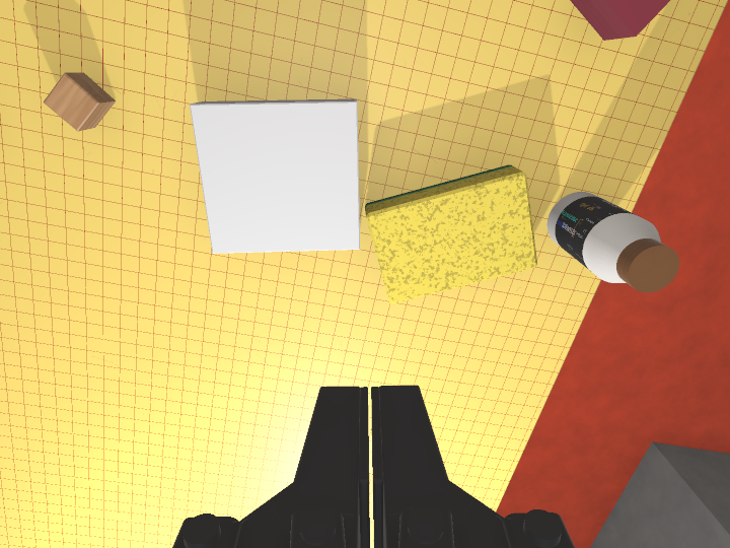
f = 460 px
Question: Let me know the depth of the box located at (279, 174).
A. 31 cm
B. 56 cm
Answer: A

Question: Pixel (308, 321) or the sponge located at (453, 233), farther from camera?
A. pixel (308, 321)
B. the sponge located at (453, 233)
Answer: A

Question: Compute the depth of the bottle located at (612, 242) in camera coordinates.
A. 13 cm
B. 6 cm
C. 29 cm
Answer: C

